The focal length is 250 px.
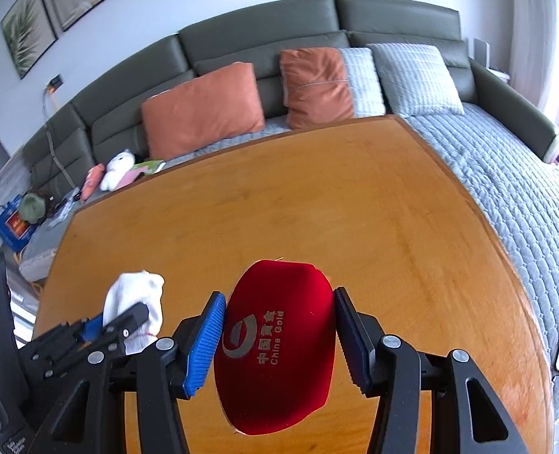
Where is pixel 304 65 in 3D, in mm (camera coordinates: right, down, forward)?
(103, -658, 838)

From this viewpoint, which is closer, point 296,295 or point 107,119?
point 296,295

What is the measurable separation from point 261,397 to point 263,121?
1.03 m

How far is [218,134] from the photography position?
0.96m

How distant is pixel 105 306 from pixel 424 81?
1199 mm

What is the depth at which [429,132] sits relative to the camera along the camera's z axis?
75.9cm

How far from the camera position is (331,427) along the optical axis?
143 mm

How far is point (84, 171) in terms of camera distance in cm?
113.1

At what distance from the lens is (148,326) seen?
165mm

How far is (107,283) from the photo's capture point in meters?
0.29

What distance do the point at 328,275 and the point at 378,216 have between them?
0.09 metres

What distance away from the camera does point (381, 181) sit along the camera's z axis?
295 mm

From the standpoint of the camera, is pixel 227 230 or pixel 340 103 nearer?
pixel 227 230

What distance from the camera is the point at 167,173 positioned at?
42.5cm

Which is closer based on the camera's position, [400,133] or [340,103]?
[400,133]

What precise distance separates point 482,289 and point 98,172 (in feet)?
5.19

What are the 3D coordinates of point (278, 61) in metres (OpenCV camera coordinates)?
(-0.004, -0.734, 0.911)

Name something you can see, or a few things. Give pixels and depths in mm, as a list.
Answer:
- rounded red velvet box (279, 349): 90 mm
